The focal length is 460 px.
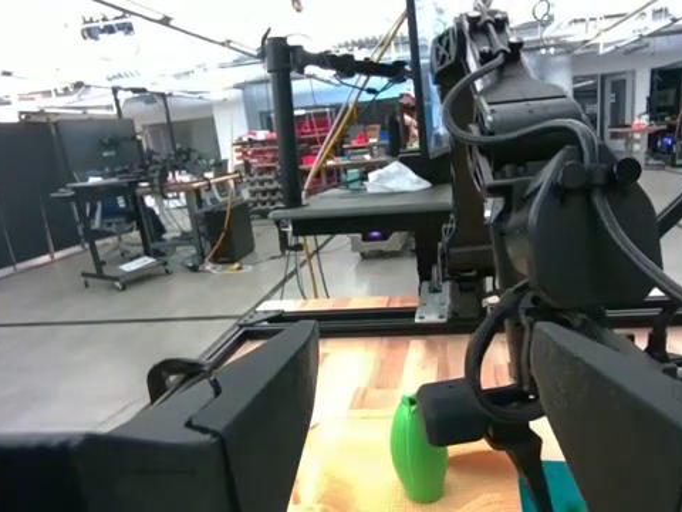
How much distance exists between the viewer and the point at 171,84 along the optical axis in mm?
5270

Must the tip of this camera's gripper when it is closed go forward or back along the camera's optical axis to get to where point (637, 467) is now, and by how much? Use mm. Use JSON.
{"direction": "back", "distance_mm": 44}

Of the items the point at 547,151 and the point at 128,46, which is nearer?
the point at 547,151

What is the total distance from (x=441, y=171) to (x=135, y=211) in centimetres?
417.2

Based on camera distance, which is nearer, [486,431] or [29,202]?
[486,431]

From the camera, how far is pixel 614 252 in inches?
8.37

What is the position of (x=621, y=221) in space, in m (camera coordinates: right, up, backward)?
(0.142, 0.018, -0.219)

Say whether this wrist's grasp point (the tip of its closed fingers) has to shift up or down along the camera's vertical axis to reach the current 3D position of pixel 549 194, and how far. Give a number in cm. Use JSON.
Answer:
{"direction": "up", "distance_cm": 5.1}

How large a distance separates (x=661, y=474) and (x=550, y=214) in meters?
0.180

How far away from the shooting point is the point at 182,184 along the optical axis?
464.5 cm

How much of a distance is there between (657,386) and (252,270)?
15.529 ft

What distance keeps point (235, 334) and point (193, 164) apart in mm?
4555

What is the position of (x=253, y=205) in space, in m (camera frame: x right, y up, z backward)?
(-0.905, 0.529, -4.960)

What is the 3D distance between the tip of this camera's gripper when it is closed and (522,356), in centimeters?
20.5

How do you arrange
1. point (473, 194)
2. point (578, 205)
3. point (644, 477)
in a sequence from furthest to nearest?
point (473, 194) → point (578, 205) → point (644, 477)

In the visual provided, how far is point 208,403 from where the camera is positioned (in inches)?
2.67

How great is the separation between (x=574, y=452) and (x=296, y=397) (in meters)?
0.054

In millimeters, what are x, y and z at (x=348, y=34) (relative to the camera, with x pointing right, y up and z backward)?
(82, 2107, -4406)

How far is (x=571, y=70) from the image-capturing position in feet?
15.087

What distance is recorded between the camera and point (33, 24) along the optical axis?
16.051 ft

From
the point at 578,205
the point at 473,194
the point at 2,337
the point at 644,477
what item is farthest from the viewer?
the point at 2,337

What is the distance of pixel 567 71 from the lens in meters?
4.609

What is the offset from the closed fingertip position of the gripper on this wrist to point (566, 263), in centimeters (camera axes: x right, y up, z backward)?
(9.0, 1.6, -10.8)

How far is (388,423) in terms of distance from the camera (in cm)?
50.4

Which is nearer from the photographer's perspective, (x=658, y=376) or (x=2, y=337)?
(x=658, y=376)

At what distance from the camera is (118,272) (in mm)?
4659

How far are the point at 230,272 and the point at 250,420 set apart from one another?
4799mm
